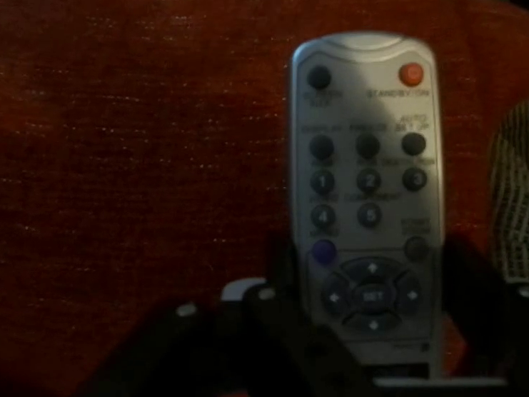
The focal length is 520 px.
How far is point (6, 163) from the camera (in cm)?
28.7
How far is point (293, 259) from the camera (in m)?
0.150
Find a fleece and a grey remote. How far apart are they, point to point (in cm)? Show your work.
Fleece: at (63, 161), depth ≈ 28.5 cm
Grey remote: at (369, 118), depth ≈ 15.8 cm
Offset in the image plane ≈ 14.3 cm
Depth offset = 28.5 - 15.8 = 12.7 cm
Total distance = √(offset in the image plane² + depth offset²) = √(14.3² + 12.7²) = 19.1 cm
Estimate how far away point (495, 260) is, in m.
0.270
